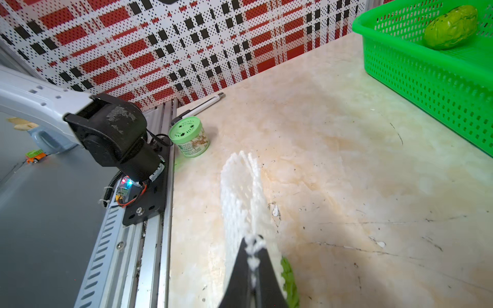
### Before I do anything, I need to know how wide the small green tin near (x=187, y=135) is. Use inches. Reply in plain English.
The width across the small green tin near (x=187, y=135) works out to 2.3 inches.

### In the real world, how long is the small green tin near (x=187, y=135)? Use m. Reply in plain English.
The overall length of the small green tin near (x=187, y=135) works out to 0.081 metres.

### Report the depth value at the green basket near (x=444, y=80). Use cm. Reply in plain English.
From the viewpoint of this photo, the green basket near (x=444, y=80) is 22.2 centimetres away.

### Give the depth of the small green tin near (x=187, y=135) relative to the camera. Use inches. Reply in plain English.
From where the picture was taken, the small green tin near (x=187, y=135) is about 12.9 inches away.

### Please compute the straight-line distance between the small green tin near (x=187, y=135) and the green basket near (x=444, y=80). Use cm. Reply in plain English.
Measured point to point, the small green tin near (x=187, y=135) and the green basket near (x=444, y=80) are 38.7 centimetres apart.

